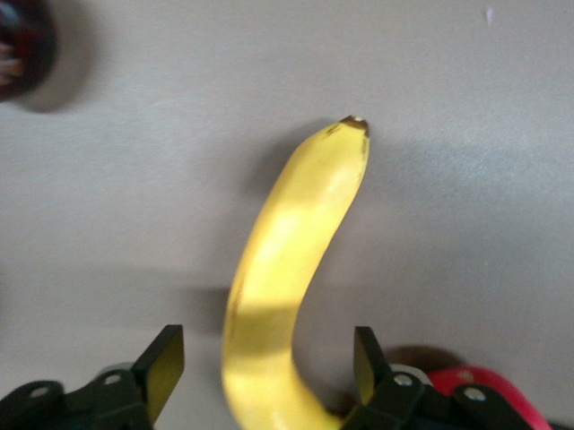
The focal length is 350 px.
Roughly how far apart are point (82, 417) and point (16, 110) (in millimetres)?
155

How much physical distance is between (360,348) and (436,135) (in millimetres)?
120

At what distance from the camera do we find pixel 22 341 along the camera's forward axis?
0.651 feet

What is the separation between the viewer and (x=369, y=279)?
202 mm

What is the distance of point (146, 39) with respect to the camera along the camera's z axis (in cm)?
17.1

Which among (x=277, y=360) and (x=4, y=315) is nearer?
(x=277, y=360)

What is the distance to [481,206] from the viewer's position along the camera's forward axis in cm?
19.7

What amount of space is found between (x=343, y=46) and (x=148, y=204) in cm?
13.2

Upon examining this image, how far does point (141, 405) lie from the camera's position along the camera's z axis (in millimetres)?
90

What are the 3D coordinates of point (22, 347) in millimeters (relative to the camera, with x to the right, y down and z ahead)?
(-154, 74, 199)

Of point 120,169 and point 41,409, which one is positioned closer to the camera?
point 41,409

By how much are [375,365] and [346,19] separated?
0.529 ft

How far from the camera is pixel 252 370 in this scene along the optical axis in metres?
0.166

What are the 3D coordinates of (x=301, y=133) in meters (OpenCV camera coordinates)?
(0.006, -0.045, 0.184)

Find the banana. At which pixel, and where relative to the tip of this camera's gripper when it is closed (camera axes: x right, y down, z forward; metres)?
(287, 260), offset (0.009, -0.043, -0.006)

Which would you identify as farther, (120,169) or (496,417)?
(120,169)

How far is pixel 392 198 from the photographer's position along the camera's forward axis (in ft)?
0.635

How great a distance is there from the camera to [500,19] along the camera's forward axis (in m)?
0.178
